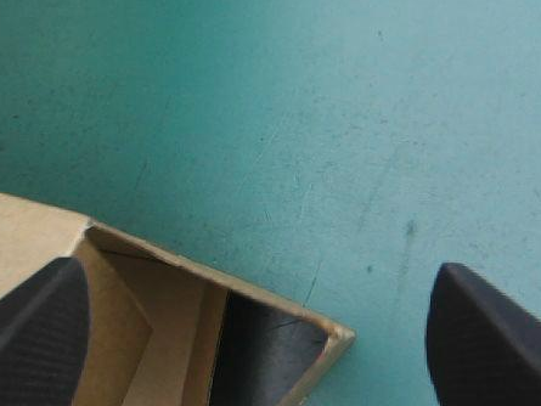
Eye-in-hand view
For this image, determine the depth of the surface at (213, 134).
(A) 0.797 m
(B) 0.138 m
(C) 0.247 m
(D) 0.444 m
D
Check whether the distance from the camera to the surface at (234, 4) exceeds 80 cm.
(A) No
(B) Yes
A
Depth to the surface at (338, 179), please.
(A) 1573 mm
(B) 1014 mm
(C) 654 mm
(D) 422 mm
D
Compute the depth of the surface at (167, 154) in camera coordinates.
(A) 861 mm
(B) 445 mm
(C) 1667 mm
B
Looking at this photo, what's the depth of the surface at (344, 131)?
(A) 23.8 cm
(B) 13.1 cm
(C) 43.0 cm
C
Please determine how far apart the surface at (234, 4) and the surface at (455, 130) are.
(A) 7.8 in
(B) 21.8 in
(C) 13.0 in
A
